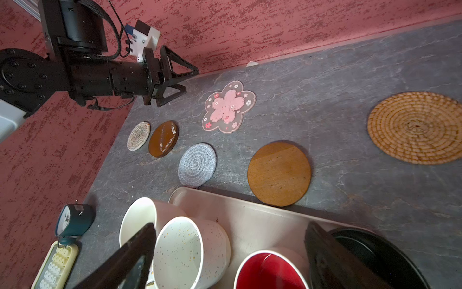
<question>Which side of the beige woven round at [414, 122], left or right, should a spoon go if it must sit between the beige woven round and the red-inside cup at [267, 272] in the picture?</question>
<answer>left</answer>
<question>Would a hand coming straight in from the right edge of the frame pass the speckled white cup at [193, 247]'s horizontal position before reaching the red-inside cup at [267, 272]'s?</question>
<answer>no</answer>
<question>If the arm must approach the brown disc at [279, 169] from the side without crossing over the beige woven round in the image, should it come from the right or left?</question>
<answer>left</answer>
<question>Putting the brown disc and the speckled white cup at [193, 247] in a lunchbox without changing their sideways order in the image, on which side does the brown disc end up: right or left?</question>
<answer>right</answer>
